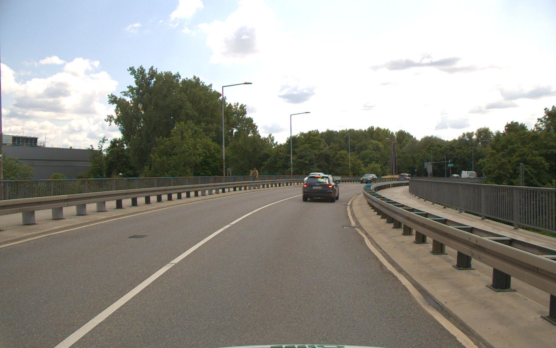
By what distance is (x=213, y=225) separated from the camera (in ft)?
43.8

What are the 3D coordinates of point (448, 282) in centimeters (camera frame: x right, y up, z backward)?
(225, -143, -634)

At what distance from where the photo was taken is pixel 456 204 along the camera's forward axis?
1682 cm

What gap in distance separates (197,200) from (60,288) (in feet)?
57.2

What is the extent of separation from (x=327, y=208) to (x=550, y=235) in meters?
11.1

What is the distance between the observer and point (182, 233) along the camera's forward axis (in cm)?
1156

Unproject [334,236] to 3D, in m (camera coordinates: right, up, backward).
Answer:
(1.29, -1.55, -11.71)

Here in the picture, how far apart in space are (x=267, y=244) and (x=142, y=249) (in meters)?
2.61

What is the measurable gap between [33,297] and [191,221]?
28.1ft

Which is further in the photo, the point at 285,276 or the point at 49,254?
the point at 49,254

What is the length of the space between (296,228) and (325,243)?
8.52ft

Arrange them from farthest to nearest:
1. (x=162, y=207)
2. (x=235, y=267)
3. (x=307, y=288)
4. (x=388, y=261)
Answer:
(x=162, y=207) → (x=388, y=261) → (x=235, y=267) → (x=307, y=288)

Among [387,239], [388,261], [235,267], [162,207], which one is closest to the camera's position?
[235,267]

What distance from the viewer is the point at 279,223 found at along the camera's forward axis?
14.1 metres

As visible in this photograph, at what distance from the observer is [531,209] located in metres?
10.7

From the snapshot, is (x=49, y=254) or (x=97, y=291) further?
(x=49, y=254)

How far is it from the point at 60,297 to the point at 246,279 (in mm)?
2396

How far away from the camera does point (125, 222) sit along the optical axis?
1358 centimetres

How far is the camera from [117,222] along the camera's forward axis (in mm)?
13502

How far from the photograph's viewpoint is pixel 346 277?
7024mm

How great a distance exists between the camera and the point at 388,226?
12.8 meters

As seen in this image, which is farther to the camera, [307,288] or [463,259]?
[463,259]

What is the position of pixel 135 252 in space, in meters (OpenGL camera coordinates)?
(-2.73, -1.43, -8.69)
